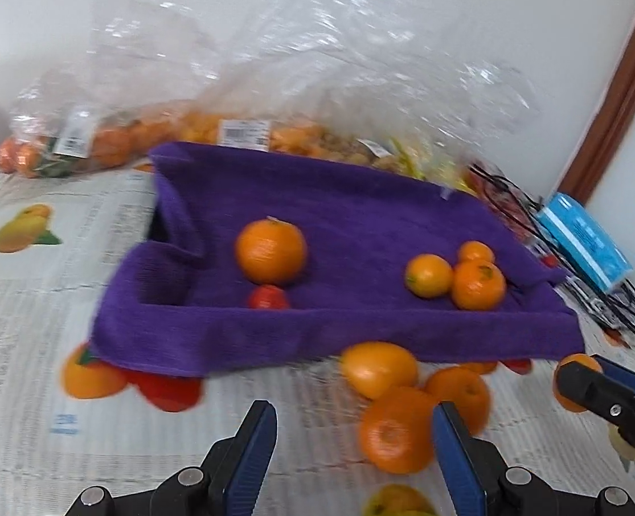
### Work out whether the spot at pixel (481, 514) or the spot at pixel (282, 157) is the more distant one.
The spot at pixel (282, 157)

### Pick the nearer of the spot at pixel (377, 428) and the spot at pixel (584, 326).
The spot at pixel (377, 428)

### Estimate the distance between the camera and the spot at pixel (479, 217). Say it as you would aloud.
Three hundred sixty-four millimetres

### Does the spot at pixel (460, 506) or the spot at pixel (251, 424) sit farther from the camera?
The spot at pixel (251, 424)

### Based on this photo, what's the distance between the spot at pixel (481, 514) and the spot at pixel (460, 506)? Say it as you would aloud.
Fourteen millimetres

